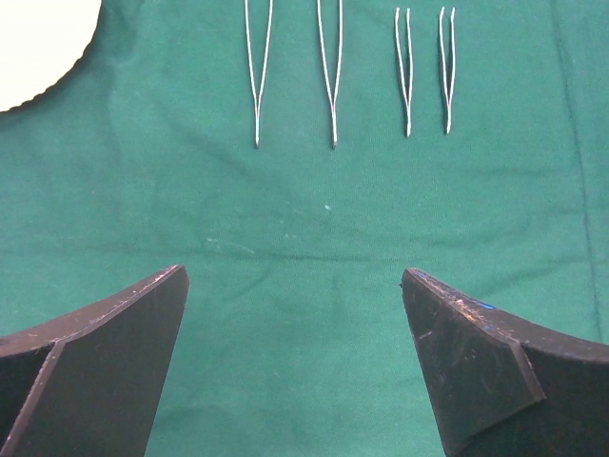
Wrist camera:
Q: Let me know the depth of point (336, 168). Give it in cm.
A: It's 25.5 centimetres away.
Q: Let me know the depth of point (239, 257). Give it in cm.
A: It's 24.0 centimetres away.
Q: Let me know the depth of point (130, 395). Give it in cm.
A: It's 10.2 centimetres away.
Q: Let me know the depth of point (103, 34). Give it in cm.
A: It's 26.5 centimetres away.
